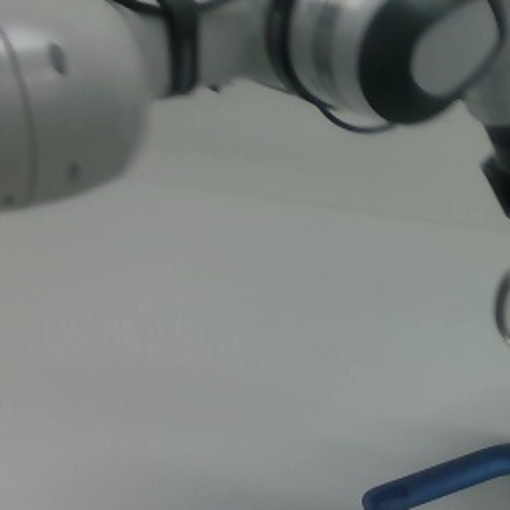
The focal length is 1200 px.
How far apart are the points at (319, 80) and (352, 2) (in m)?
0.058
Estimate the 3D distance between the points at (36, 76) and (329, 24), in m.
0.217
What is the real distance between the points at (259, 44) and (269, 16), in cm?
2.0
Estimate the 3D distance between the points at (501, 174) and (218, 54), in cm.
26.8
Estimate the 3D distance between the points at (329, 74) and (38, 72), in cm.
21.8
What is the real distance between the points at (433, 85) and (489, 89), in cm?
9.1
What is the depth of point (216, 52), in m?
0.766
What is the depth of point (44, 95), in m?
0.567
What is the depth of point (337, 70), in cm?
73.5
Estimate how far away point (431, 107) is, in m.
0.747
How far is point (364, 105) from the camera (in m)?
0.741
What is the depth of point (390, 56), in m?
0.714
